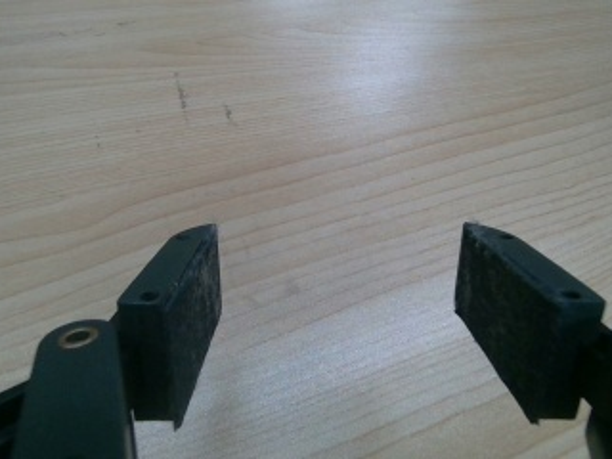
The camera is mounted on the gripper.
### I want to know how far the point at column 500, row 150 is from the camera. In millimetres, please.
around 215 mm

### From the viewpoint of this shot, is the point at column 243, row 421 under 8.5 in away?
yes

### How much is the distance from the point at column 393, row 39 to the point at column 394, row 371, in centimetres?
around 20.6 cm

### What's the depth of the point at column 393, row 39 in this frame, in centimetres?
around 26.1 cm

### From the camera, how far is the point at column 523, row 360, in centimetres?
around 7.9 cm

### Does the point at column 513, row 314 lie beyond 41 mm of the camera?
yes

